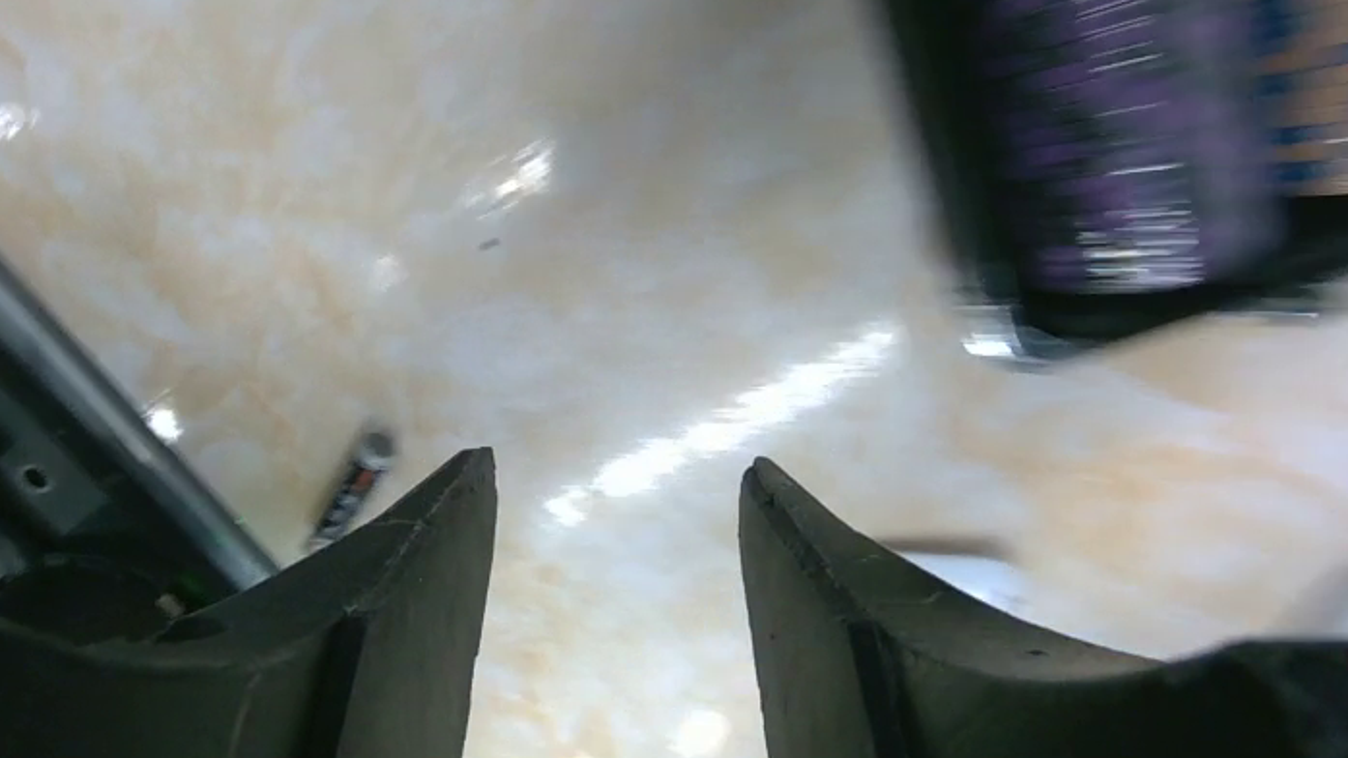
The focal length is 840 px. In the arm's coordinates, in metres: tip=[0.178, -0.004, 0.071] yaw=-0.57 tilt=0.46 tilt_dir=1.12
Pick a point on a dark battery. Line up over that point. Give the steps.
Dark battery: at (370, 457)
Spot straight below the gripper: (624, 340)
Gap right in the picture ≈ -0.069 m
Gap up in the picture ≈ -0.036 m
Picture right, in the arm's axes = (cos(yaw), sin(yaw)) = (cos(-0.57), sin(-0.57)) = (0.842, -0.540)
Picture up, in the arm's axes = (-sin(yaw), cos(yaw)) = (0.540, 0.842)
Move = gap right · picture right + gap up · picture up = -0.069 · (0.842, -0.540) + (-0.036) · (0.540, 0.842) = (-0.078, 0.007) m
Target = tip + move = (0.178, -0.004) + (-0.078, 0.007) = (0.100, 0.003) m
Distance to move = √((-0.078)² + 0.007²) = 0.078 m
Lined up already (within 0.02 m)? 0.078 ≥ 0.02, so no
